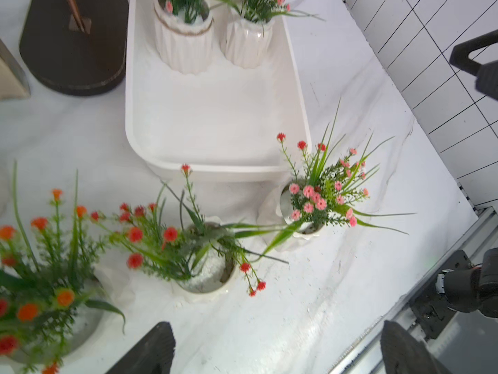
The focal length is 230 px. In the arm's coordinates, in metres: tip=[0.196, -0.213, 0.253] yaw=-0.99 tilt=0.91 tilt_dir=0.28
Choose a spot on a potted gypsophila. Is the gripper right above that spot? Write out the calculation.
Potted gypsophila: pixel (23, 301)
Going straight down, the gripper lands at: (203, 310)
Gap right in the picture ~ -0.125 m
Gap up in the picture ~ 0.010 m
Picture right, in the arm's axes = (cos(yaw), sin(yaw)) = (cos(-0.99), sin(-0.99)) = (0.549, -0.836)
Picture up, in the arm's axes = (-sin(yaw), cos(yaw)) = (0.836, 0.549)
Move = gap right * picture right + gap up * picture up = -0.125 * (0.549, -0.836) + 0.010 * (0.836, 0.549) = (-0.060, 0.110) m
Goal = tip + move = (0.196, -0.213) + (-0.060, 0.110) = (0.136, -0.103) m
Distance to move = sqrt((-0.060)**2 + 0.110**2) = 0.125 m
Lined up (within 0.02 m)? 0.125 >= 0.02, so no
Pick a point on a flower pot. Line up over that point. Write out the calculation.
Flower pot: pixel (183, 41)
Going straight down, the gripper lands at: (203, 310)
Gap right in the picture ~ -0.075 m
Gap up in the picture ~ 0.353 m
Picture right, in the arm's axes = (cos(yaw), sin(yaw)) = (cos(-0.99), sin(-0.99)) = (0.549, -0.836)
Picture up, in the arm's axes = (-sin(yaw), cos(yaw)) = (0.836, 0.549)
Move = gap right * picture right + gap up * picture up = -0.075 * (0.549, -0.836) + 0.353 * (0.836, 0.549) = (0.254, 0.256) m
Goal = tip + move = (0.196, -0.213) + (0.254, 0.256) = (0.450, 0.043) m
Distance to move = sqrt(0.254**2 + 0.256**2) = 0.361 m
Lined up before moving (within 0.02 m)? 0.361 >= 0.02, so no
